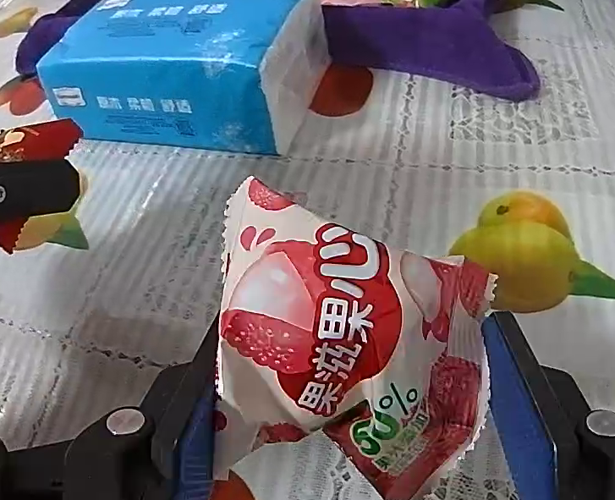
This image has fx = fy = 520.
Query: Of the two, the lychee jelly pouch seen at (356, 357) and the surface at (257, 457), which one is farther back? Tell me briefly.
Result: The surface at (257, 457).
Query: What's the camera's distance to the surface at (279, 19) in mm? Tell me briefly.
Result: The depth is 236 mm.
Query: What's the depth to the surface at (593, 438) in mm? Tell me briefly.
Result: It's 70 mm away.
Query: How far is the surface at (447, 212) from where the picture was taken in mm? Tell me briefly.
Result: It's about 219 mm away.
